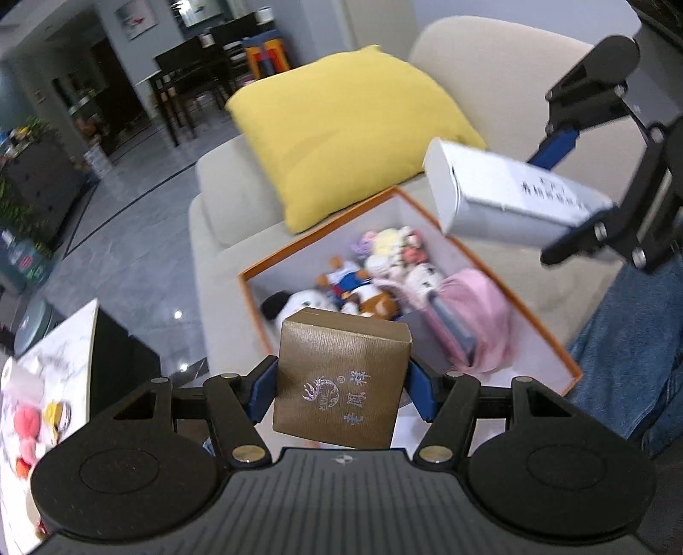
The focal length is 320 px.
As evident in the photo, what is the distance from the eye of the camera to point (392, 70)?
19.68 inches

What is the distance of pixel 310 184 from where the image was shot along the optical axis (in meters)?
0.479

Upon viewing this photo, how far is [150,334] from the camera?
91.4cm

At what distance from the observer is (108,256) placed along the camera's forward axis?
4.164 ft

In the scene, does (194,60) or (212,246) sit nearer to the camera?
(212,246)

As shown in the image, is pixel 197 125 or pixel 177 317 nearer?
pixel 177 317

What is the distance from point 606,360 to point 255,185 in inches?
23.59

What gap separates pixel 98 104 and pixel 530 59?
3901 millimetres

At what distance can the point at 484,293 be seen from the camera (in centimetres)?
25.4

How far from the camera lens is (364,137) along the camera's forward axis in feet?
1.573

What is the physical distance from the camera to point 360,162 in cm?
48.4

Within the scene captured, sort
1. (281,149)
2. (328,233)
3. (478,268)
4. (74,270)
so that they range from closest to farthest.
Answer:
(478,268) → (328,233) → (281,149) → (74,270)

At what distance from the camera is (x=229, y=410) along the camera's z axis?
78 mm

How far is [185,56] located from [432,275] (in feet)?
6.560

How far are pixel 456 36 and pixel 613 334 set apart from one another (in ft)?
1.832

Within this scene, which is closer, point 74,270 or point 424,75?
point 424,75

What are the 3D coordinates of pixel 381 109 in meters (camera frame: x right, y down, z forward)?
(0.067, -0.299, 0.484)

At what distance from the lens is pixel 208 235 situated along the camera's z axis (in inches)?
23.45

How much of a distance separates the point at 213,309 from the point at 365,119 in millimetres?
404

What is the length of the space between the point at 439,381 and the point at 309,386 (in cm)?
5.2

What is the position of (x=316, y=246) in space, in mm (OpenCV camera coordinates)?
(-30, -43, 359)

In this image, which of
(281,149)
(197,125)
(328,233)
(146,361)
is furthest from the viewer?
(197,125)

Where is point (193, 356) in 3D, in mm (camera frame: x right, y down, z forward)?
(-427, 206, 826)
